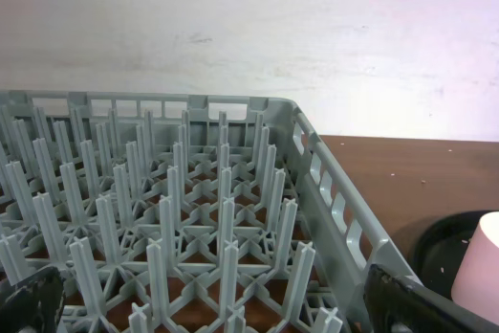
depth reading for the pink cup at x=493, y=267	236 mm
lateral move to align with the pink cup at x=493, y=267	214 mm to the right
